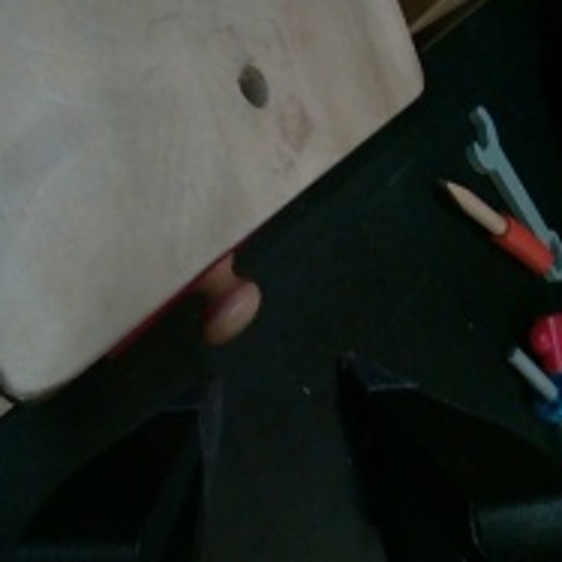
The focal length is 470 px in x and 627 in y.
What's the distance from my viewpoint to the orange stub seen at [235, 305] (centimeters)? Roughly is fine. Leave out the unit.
16

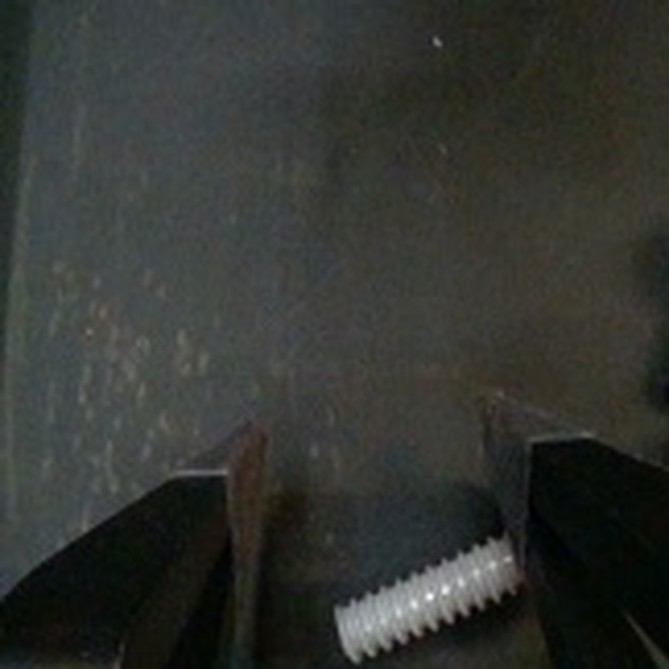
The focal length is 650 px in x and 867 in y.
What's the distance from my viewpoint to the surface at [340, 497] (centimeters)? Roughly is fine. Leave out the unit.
18

